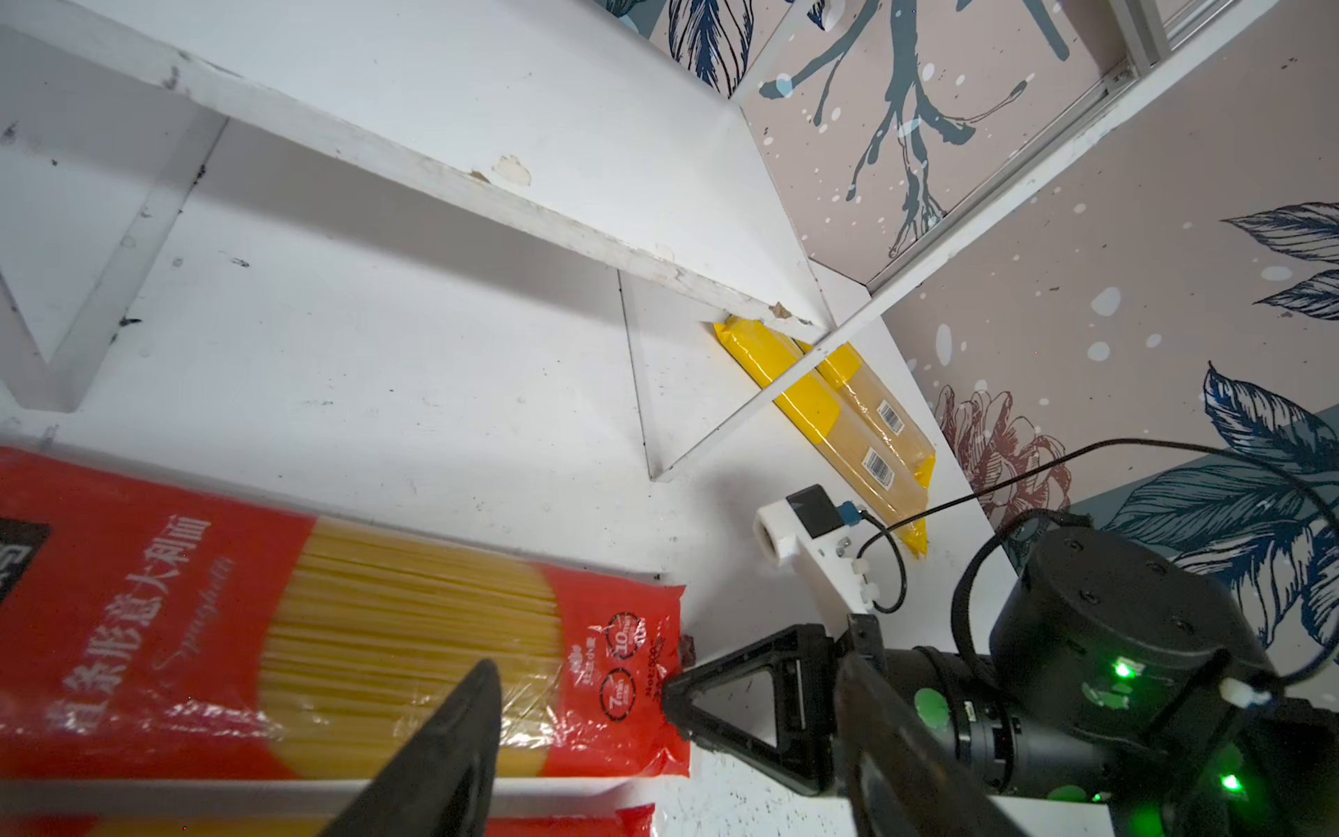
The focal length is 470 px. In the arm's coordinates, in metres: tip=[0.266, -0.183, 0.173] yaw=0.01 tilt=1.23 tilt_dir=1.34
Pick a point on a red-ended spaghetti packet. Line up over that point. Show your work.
Red-ended spaghetti packet: at (234, 640)
Where the gripper would land: (446, 758)
Offset right in the image ≈ -0.085 m
Offset up in the image ≈ 0.026 m
Image right, in the arm's axes = (cos(yaw), sin(yaw)) = (cos(0.01), sin(0.01)) = (1.000, 0.010)
Image up, in the arm's axes = (-sin(yaw), cos(yaw)) = (-0.010, 1.000)
Move = offset right × image right + offset up × image up = -0.085 × (1.000, 0.010) + 0.026 × (-0.010, 1.000) = (-0.085, 0.025) m
Target = tip + move = (0.266, -0.183) + (-0.085, 0.025) = (0.181, -0.158) m
Length of the move = √((-0.085)² + 0.025²) = 0.089 m
Already lined up (within 0.02 m)? 0.089 ≥ 0.02, so no
